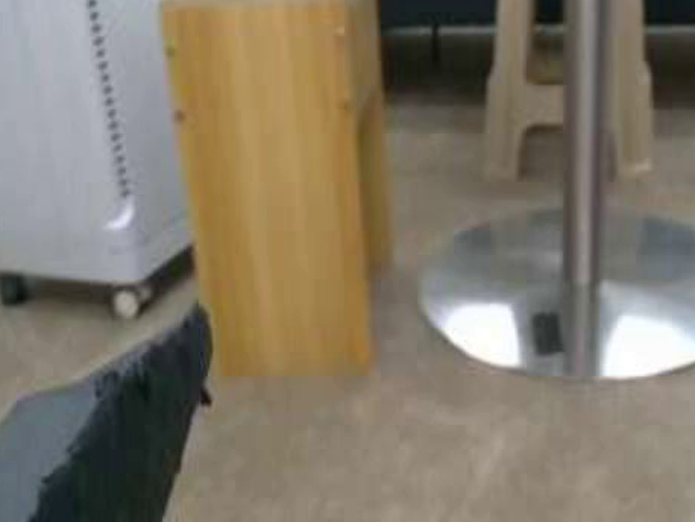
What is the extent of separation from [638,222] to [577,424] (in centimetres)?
56.3

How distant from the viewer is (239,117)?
3.289 ft

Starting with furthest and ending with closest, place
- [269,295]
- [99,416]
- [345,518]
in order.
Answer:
[269,295] → [345,518] → [99,416]

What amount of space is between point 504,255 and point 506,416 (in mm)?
408

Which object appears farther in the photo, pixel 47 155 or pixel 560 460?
pixel 47 155

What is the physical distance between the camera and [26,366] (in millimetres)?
1219

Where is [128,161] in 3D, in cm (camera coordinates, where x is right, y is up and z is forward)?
(-34.5, 11.8, 125.4)

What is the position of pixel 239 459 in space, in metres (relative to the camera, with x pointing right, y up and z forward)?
(-0.134, -0.188, 0.946)

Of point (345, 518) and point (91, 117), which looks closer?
point (345, 518)

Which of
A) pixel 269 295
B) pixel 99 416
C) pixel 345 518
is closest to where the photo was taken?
pixel 99 416

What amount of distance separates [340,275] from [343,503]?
26.9cm

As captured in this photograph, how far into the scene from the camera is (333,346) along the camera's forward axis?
1.067 metres

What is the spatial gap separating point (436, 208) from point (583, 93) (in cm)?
52.2

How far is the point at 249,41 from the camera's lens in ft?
3.195

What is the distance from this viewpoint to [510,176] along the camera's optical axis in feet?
5.501

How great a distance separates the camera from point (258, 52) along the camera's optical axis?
38.40 inches

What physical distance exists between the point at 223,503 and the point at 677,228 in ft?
2.993

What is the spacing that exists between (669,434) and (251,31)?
0.652 m

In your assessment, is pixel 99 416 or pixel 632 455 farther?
pixel 632 455

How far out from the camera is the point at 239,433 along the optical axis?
0.995 metres

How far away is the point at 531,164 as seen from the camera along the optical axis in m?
1.729

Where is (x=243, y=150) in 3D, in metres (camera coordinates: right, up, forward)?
(-0.132, 0.108, 1.013)

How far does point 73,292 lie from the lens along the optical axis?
143.2cm
